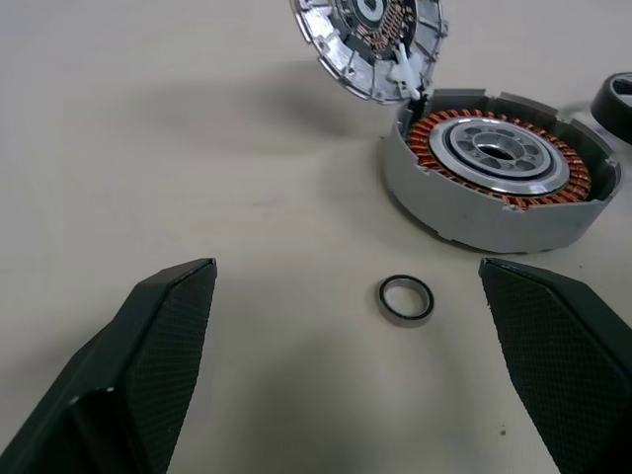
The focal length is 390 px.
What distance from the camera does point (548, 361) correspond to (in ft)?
0.24

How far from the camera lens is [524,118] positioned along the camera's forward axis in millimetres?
192

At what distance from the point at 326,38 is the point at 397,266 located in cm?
10.0

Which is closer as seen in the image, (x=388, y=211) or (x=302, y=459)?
(x=302, y=459)

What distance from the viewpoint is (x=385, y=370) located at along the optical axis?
11.6 cm

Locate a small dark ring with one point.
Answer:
(405, 299)

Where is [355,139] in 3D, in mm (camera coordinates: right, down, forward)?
(21, -53, 203)

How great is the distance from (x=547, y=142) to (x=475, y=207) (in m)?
0.07

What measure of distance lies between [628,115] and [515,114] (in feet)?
0.22

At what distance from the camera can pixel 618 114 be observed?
20.8 cm

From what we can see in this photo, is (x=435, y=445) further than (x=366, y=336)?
No

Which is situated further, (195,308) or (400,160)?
(400,160)

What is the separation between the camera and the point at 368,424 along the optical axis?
105 millimetres

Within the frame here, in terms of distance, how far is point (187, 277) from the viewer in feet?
0.27

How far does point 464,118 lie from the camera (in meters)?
0.18

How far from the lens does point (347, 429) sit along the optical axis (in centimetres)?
10.4

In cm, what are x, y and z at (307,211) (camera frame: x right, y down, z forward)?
(-0.4, -1.2, 16.4)

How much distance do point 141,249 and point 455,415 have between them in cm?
11.7
